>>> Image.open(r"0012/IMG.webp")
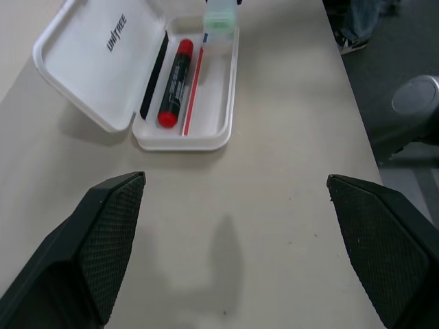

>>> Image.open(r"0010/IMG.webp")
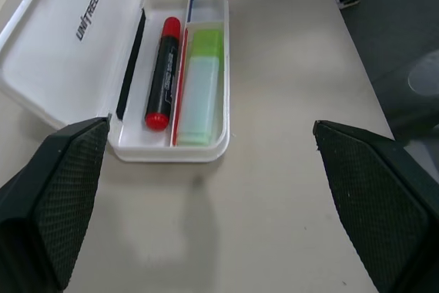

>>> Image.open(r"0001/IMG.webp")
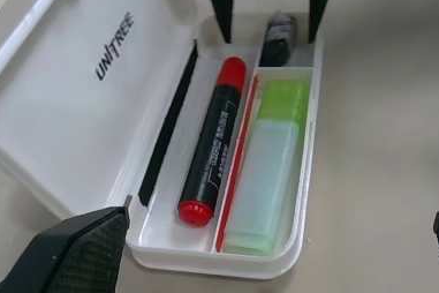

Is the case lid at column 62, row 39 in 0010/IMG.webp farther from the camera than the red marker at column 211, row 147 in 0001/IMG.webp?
No
